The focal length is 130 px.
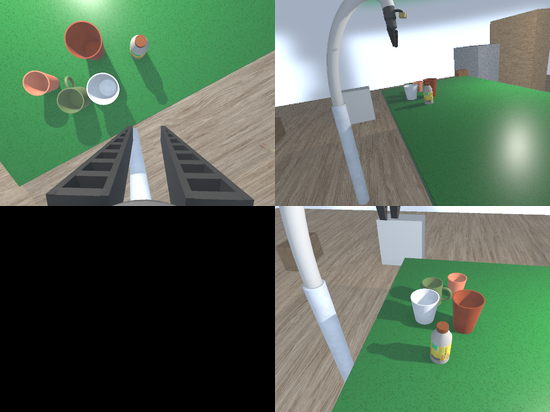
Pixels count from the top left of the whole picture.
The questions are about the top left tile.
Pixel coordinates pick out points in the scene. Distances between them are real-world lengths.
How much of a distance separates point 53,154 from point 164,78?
0.481 metres

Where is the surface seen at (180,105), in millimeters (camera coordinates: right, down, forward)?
(437, 17, 1332)

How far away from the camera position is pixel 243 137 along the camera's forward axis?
1439 mm

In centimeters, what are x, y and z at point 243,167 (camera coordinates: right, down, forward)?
(119.8, 72.1, 149.9)

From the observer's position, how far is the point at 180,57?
1.530 feet

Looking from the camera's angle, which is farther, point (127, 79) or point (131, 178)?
point (131, 178)

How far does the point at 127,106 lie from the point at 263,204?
7.350ft

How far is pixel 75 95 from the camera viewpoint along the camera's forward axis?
0.459 meters

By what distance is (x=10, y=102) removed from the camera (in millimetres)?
453

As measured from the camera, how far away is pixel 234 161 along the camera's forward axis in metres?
1.479

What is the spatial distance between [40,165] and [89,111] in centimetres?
25.9

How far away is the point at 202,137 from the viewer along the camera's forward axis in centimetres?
140.5

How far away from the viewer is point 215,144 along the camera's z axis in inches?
56.22

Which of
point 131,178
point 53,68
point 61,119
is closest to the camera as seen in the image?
point 53,68

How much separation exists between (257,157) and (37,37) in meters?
2.146

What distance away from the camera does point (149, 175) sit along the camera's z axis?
4.694ft

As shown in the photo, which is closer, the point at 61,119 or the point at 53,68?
the point at 53,68
